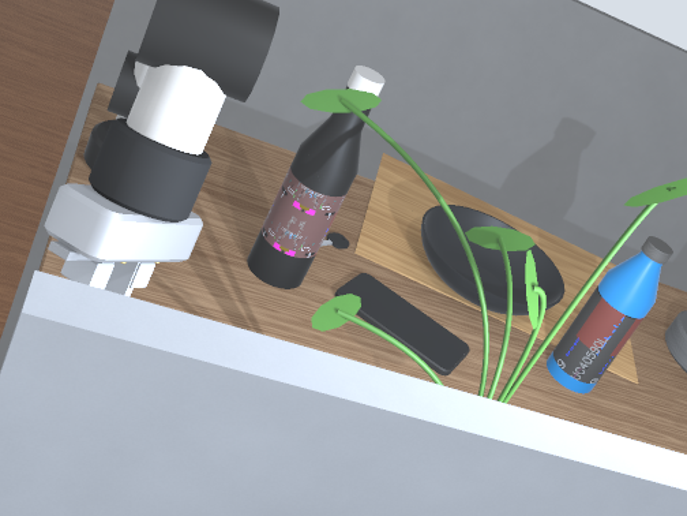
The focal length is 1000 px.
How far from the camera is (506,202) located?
173.5cm

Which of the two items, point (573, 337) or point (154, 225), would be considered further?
point (573, 337)

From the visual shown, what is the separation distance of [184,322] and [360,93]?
41.1cm

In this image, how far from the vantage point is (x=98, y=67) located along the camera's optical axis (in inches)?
60.97

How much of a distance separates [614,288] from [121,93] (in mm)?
526

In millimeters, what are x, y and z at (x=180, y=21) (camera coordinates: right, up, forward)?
(-94, 137, 589)

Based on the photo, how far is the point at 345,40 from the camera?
1546 millimetres

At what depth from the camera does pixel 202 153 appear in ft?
2.113

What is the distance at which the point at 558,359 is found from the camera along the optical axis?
1.075 metres

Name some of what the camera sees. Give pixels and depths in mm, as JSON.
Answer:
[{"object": "phone", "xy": [406, 324], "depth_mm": 1027}, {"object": "bottle", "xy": [608, 318], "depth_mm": 1025}, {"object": "bowl", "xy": [485, 262], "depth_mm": 1212}]

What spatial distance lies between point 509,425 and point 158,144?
13.57 inches

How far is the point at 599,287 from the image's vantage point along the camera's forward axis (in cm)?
103.9

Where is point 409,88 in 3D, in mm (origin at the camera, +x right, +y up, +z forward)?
(106, 271, 1599)

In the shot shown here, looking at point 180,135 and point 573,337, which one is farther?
point 573,337

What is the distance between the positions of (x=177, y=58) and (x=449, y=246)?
0.646 metres

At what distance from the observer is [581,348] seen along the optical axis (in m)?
1.051

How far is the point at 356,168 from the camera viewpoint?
94.7 centimetres
